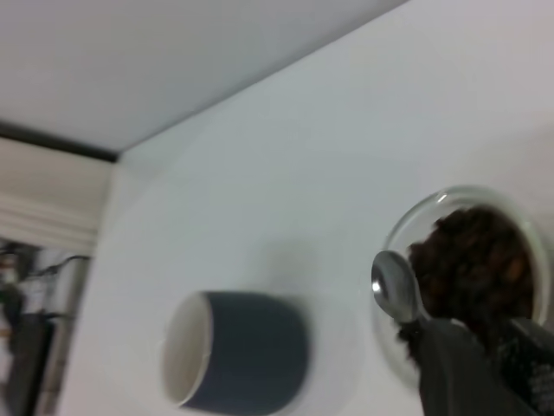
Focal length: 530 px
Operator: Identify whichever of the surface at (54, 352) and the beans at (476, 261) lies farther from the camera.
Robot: the surface at (54, 352)
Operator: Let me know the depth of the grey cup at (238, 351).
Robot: 357 mm
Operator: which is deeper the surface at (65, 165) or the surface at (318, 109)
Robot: the surface at (65, 165)
